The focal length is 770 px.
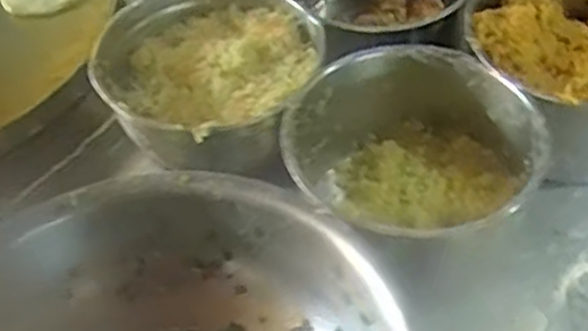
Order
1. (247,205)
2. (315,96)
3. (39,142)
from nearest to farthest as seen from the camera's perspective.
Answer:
(247,205)
(315,96)
(39,142)

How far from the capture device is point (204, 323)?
0.653 metres

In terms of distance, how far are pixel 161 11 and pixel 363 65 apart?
0.680 ft

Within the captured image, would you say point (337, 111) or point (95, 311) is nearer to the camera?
point (95, 311)

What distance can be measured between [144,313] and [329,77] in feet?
0.856

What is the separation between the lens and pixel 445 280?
0.644 metres

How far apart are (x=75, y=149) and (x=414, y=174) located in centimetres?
33.3

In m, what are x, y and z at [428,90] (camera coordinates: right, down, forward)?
(0.127, -0.071, 0.722)

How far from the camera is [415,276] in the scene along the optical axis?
63.7 cm

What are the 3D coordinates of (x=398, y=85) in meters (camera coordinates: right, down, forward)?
(0.098, -0.075, 0.718)

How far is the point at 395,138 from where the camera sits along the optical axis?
2.513ft

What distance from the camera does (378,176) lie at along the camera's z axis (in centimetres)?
73.1

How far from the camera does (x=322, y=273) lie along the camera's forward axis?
0.605 metres

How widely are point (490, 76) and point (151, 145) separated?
12.44 inches

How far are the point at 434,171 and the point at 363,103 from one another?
93mm

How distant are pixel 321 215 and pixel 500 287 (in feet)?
0.584

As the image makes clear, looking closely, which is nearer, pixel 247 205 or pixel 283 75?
pixel 247 205

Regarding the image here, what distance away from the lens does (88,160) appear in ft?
2.524

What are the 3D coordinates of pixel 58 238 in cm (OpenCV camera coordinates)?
(-19.8, 6.1, 65.7)

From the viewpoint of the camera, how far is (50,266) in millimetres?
665

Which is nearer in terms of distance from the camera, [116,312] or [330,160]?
[116,312]

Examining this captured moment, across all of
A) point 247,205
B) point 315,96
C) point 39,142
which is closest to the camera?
point 247,205

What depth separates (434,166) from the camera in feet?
2.368
